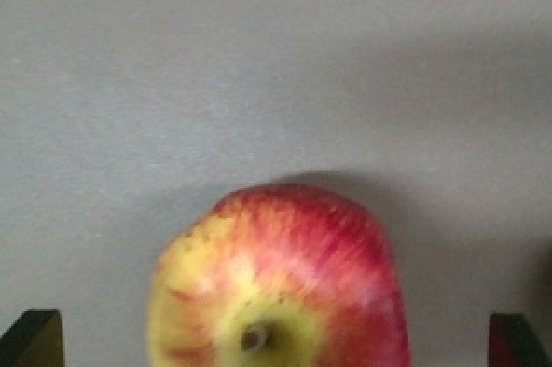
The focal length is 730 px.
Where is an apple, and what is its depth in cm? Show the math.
Position in the image: (280, 347)
Endpoints: (147, 344), (404, 307)
Span in pixels = √((404 − 147)² + (344 − 307)²) = 260 px
Real span ≈ 6.3 cm
Depth = focal length × real span / span in pixels = 730 × 6.3 / 260 = 17.7 cm
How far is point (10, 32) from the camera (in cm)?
24.7
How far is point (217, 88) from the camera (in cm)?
23.9
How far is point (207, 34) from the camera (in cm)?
24.0
